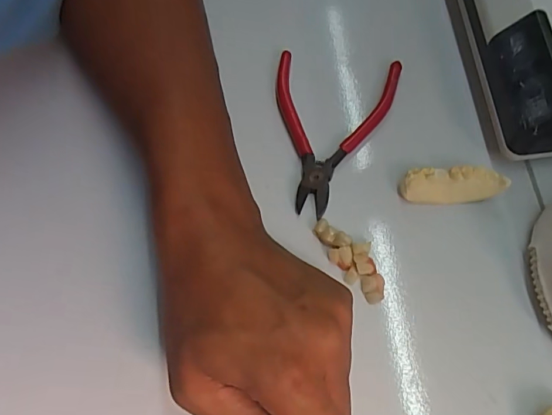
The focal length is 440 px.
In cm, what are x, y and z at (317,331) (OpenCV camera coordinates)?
(2.0, 5.8, 20.6)

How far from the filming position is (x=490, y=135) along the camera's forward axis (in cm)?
28.8

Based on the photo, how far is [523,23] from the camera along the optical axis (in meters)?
0.255

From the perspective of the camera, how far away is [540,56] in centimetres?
24.3

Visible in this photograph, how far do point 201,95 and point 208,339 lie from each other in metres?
0.145

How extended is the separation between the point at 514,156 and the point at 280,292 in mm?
176

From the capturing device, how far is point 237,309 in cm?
21.1

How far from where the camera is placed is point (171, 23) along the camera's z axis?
0.286m

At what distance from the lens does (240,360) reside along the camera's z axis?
20.2cm

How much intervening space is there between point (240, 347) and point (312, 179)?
0.126 metres

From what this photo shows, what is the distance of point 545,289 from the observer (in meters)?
0.235

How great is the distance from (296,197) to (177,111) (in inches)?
3.48

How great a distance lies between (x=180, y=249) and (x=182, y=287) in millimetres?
21

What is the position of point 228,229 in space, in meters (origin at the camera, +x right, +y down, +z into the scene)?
(-0.023, 0.012, 0.240)

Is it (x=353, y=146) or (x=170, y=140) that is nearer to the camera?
(x=170, y=140)

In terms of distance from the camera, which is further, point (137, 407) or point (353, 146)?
point (353, 146)

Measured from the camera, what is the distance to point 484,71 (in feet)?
0.891

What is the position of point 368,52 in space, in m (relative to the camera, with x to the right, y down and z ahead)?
(0.105, -0.171, 0.486)

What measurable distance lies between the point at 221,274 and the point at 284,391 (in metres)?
0.064

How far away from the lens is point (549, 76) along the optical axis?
0.779 ft
